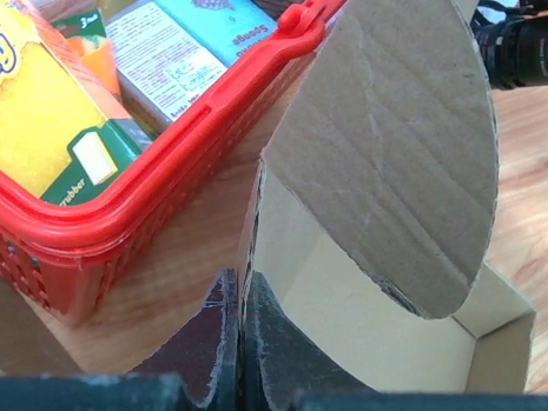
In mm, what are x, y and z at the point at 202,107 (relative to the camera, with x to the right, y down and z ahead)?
(-26, -34, 180)

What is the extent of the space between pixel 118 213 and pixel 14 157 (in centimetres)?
10.4

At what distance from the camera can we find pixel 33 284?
29.0 cm

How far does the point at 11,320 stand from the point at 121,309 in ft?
0.257

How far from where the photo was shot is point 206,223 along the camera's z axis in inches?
17.05

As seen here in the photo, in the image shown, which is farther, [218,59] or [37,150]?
[218,59]

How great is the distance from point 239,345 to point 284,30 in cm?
16.2

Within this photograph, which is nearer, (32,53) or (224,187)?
(32,53)

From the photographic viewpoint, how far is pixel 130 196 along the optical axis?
15.6 cm

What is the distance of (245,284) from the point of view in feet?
0.420

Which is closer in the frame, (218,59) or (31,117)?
(31,117)

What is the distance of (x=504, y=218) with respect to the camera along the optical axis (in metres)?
0.554

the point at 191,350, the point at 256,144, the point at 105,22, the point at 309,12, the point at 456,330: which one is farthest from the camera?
the point at 256,144

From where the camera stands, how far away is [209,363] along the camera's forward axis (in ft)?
0.265

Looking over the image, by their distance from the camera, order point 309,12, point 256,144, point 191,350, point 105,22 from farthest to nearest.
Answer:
point 256,144
point 105,22
point 309,12
point 191,350

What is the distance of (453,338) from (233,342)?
39.6 cm

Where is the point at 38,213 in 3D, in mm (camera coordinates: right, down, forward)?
(-69, 2, 145)

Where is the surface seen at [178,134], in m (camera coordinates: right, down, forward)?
(-0.033, -0.024, 0.173)

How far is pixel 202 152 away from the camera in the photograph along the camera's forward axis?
7.11 inches

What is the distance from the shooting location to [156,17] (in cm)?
37.8

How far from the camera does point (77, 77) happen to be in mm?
231

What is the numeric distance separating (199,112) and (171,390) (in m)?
0.154

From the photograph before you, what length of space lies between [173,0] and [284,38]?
21.1 cm
